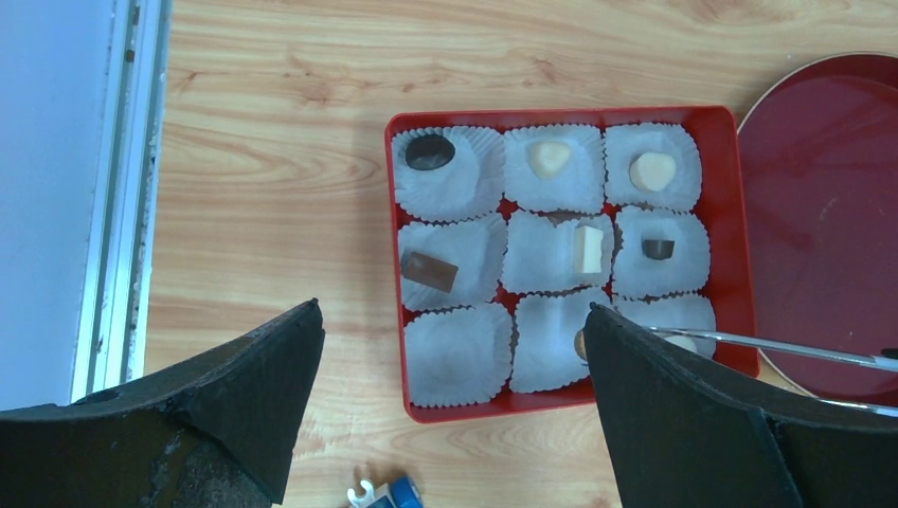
[request] If you cropped inward from the left edge of this photo, which would be cut off first, the white bar located at <587, 249> or the brown slab located at <429, 271>?
[reply] The brown slab
[request] Copying the photo's arrangement of the white bar located at <587, 249> and the brown slab located at <429, 271> onto a shelf, which side would the white bar located at <587, 249> occupy, right or left?
[reply] Right
